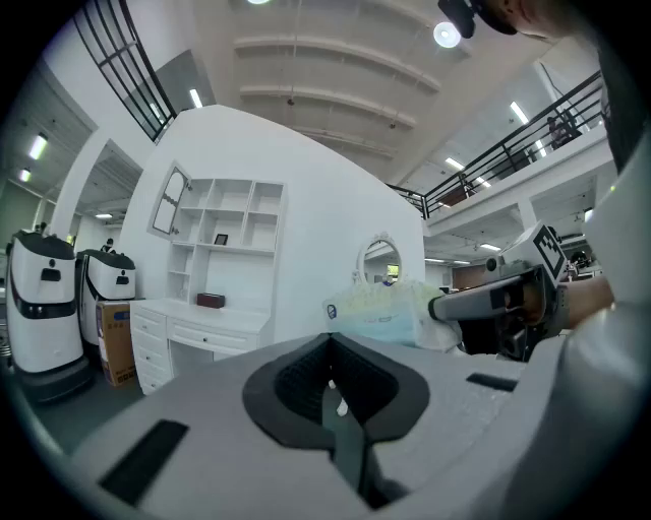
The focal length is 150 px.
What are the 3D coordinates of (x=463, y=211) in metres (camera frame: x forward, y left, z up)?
(2.489, -2.860, 0.978)

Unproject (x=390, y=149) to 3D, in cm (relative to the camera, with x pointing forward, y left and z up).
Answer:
(402.2, -201.8, 343.1)

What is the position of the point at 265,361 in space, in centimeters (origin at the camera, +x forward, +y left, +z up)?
(6.7, 3.0, -5.2)

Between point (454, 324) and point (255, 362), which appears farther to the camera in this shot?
point (454, 324)

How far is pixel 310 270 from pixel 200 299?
1012 mm

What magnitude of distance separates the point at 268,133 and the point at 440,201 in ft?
13.601

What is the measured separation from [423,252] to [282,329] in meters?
1.877

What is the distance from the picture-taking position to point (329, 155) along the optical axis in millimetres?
1705

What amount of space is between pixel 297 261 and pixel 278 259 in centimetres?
18.1

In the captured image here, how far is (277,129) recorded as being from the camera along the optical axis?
1615 mm

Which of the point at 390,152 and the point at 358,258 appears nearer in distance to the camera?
the point at 358,258

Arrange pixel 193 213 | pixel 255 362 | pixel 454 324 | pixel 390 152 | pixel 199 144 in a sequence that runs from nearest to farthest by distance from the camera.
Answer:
1. pixel 255 362
2. pixel 454 324
3. pixel 193 213
4. pixel 199 144
5. pixel 390 152

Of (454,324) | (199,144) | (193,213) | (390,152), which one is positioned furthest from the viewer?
(390,152)

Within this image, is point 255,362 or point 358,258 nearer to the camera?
point 255,362

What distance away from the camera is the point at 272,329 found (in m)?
1.268

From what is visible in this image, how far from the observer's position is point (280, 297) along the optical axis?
1340mm

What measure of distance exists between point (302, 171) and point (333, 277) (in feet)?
4.025

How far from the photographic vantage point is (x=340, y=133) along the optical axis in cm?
370.3

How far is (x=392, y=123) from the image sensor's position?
10.425 feet

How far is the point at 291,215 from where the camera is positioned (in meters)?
1.479

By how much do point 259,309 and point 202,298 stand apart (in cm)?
51.2

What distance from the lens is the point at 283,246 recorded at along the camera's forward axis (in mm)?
1419

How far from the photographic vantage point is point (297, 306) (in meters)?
1.364
